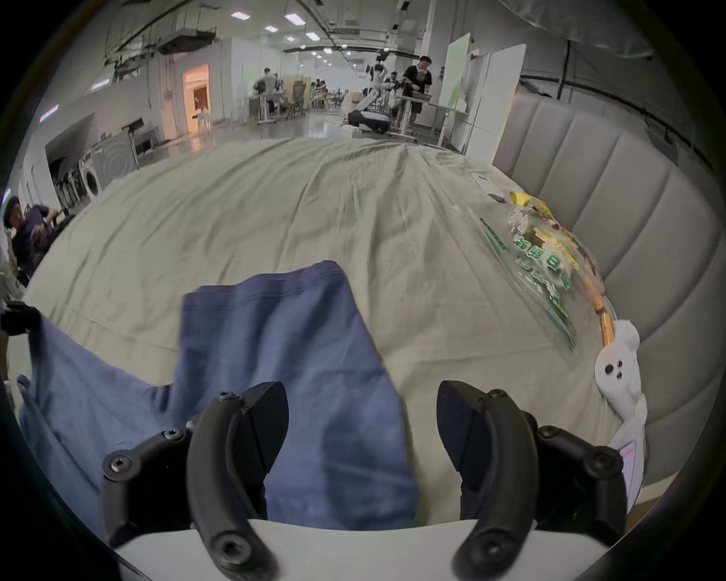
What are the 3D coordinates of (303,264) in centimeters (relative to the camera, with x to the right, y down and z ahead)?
(-6.2, -2.7, 21.6)

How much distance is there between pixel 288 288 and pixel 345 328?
66mm

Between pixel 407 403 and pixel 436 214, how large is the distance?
0.28 metres

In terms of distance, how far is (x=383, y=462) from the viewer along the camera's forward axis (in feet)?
0.36

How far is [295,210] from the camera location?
281 millimetres

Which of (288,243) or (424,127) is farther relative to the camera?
(424,127)

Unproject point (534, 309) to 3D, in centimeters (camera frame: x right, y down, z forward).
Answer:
(21.2, 2.4, 21.1)

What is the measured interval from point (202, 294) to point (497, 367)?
288 mm

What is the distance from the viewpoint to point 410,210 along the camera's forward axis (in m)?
0.31

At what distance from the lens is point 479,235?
0.29m

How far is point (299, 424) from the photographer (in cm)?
12.0

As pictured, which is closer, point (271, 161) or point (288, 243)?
point (288, 243)

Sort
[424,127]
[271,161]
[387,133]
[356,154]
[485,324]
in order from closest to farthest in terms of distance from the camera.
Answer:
[485,324], [271,161], [356,154], [387,133], [424,127]

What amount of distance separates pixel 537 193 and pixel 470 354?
1.980ft

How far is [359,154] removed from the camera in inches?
18.98

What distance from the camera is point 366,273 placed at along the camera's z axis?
8.54 inches

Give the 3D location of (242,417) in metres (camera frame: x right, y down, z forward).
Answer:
(-0.045, 0.047, 0.062)

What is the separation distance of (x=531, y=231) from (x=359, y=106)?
3838 millimetres

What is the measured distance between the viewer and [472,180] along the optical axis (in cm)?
46.4

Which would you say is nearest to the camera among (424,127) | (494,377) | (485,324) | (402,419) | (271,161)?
(402,419)

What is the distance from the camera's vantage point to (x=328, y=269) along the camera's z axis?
20.8 centimetres

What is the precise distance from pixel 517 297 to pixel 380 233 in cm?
19.1

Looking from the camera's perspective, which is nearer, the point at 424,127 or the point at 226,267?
the point at 226,267
